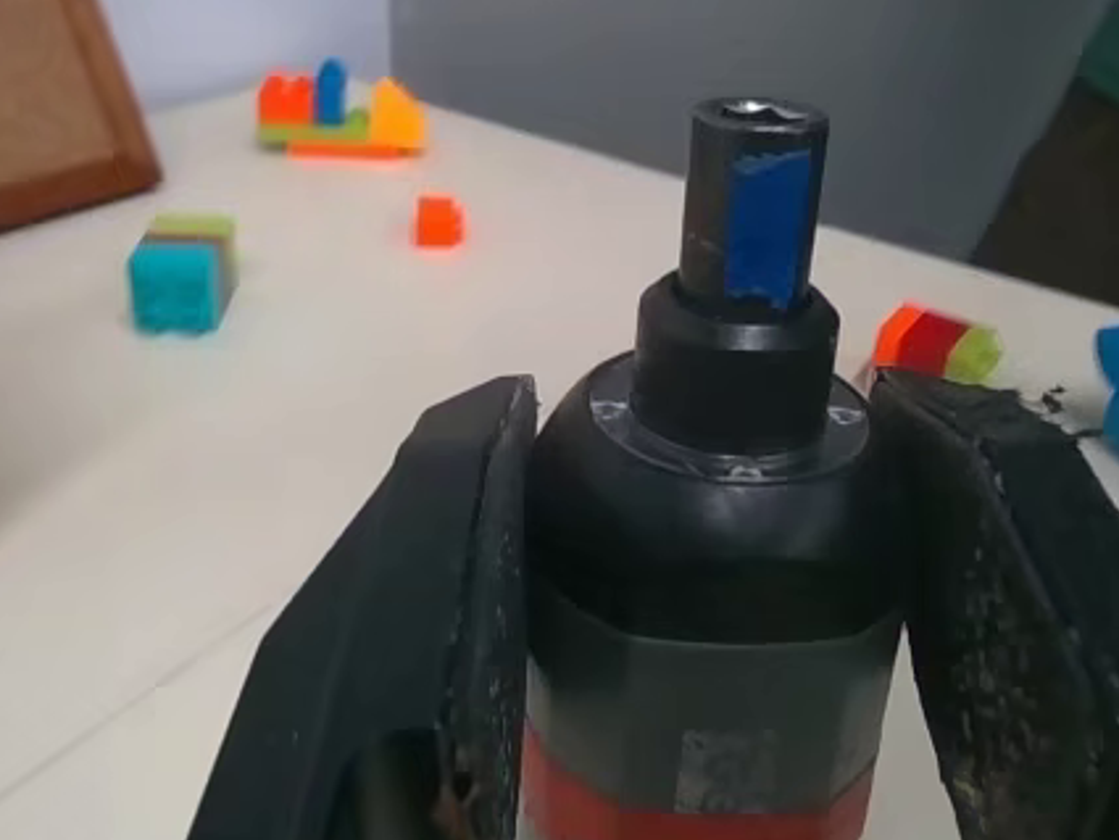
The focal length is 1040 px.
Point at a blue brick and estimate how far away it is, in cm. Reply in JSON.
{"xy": [177, 280], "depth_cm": 40.3}
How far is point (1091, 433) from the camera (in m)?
0.393
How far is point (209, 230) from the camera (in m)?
0.435
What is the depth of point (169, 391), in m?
0.375
